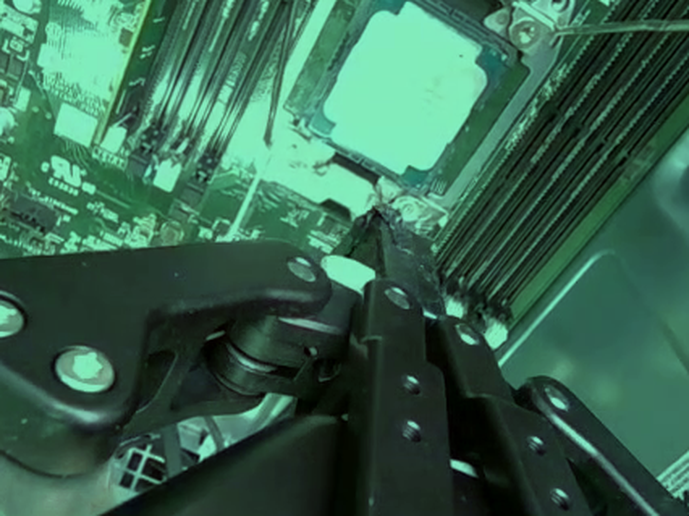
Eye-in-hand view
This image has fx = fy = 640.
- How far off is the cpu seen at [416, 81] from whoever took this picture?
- 21.2 cm
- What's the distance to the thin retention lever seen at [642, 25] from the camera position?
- 20.7 cm
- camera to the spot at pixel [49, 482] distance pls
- 7.0 cm
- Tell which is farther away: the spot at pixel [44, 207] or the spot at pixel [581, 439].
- the spot at pixel [44, 207]
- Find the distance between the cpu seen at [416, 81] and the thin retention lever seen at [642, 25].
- 7.3 cm
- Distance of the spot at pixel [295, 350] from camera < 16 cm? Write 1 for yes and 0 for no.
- 1
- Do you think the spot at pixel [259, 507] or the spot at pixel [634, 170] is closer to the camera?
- the spot at pixel [259, 507]
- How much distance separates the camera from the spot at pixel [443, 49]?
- 20.7 cm
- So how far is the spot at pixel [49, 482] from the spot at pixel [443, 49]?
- 17.7 cm
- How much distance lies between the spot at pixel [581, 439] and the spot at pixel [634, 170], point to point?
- 14.7 cm
